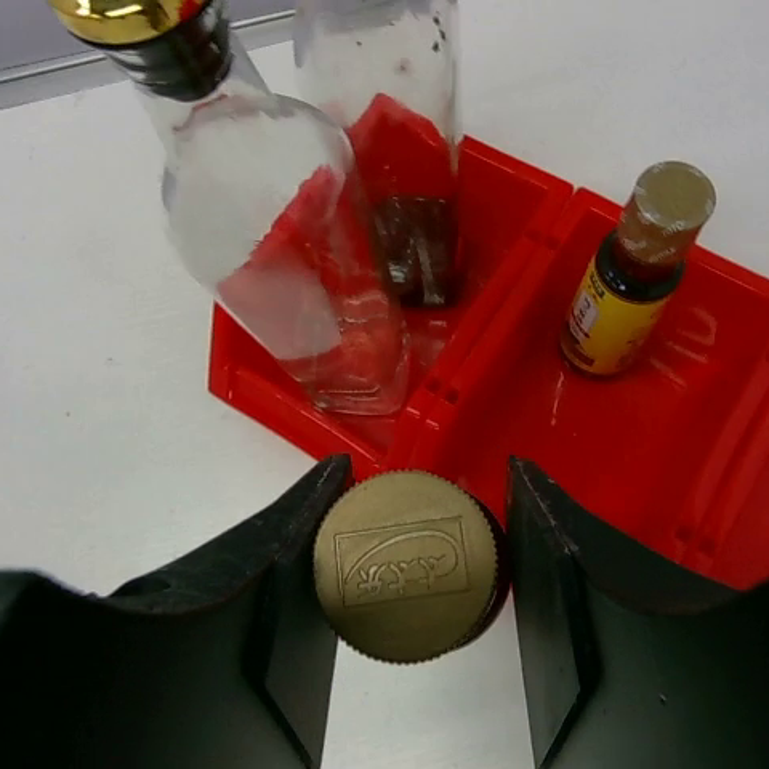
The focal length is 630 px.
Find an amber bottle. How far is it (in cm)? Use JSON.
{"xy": [404, 564], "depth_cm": 8.6}
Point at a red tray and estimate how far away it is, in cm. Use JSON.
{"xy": [721, 465], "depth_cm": 25.9}
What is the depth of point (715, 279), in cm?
28.9
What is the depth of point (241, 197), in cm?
17.5
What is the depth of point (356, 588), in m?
0.086
